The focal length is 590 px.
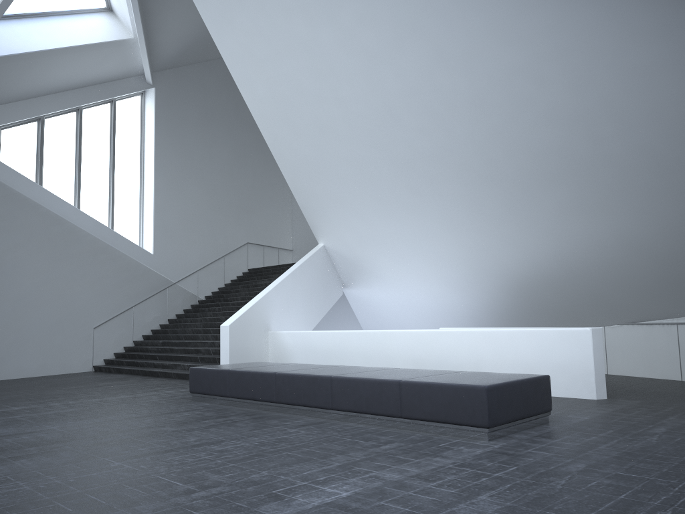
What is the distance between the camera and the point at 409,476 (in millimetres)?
4827

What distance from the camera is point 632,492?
426 centimetres

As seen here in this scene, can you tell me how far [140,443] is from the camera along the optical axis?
21.3 feet

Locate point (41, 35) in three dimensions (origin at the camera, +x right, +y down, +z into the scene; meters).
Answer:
(-7.69, -5.66, 15.15)

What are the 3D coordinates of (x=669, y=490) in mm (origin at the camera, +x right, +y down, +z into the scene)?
(2352, 1682, 4269)

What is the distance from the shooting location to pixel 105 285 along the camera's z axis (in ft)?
59.9

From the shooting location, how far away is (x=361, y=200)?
49.7 feet

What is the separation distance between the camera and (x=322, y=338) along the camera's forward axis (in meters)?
13.4

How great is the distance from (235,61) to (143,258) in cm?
858

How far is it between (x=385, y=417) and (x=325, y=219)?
10562 millimetres

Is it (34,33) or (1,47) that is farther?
(34,33)

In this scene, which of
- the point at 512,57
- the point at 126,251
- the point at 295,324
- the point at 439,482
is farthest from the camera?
the point at 126,251

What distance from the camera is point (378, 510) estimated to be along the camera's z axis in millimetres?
3973

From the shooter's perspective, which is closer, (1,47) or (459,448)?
(459,448)

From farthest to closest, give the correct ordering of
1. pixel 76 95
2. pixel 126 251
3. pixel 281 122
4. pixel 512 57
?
1. pixel 126 251
2. pixel 76 95
3. pixel 281 122
4. pixel 512 57

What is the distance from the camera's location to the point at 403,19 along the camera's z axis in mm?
9873

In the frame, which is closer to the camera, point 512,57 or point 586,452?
point 586,452

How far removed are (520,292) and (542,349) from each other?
15.0ft

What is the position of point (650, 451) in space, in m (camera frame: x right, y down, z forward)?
(2.87, 1.81, 5.52)

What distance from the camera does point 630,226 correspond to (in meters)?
10.4

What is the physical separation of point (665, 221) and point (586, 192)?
133cm

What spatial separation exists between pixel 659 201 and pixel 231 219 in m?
17.2

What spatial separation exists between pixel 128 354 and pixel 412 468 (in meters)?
14.4
